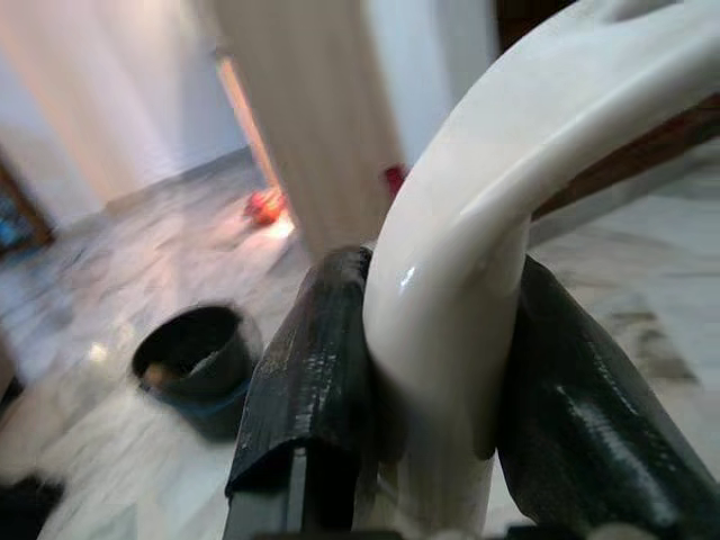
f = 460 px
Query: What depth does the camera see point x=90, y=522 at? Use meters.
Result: 1.018 m
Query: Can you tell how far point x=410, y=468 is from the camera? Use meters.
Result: 0.069 m
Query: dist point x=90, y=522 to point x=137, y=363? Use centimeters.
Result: 36.3 cm
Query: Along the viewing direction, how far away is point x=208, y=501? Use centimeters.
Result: 97.5 cm
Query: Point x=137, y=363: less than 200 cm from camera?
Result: yes
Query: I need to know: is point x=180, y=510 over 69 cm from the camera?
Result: yes
